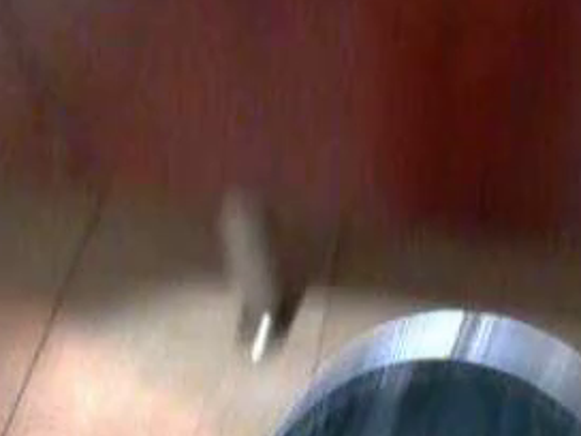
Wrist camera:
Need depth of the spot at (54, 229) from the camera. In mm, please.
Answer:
roughly 876 mm
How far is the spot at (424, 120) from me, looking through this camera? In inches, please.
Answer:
roughly 19.7 in
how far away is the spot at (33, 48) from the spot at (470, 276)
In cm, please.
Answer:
roughly 46.3 cm
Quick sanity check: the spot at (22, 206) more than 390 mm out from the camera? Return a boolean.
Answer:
true
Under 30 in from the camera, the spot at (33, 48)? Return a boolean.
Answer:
true
